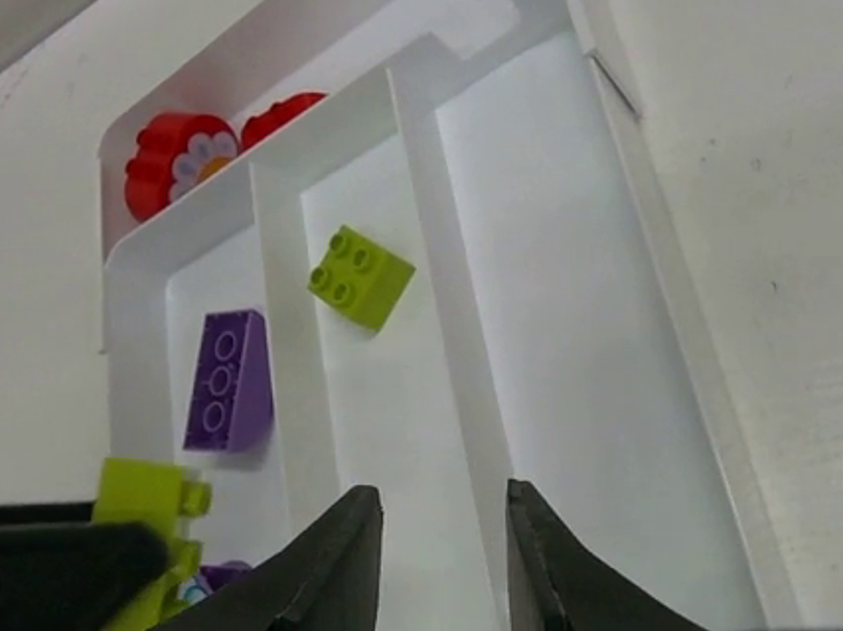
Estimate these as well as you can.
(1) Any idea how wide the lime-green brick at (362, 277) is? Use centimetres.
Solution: 3.5
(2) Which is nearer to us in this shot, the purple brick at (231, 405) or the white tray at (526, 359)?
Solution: white tray
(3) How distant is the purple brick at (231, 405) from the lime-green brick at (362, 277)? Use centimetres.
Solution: 8.5
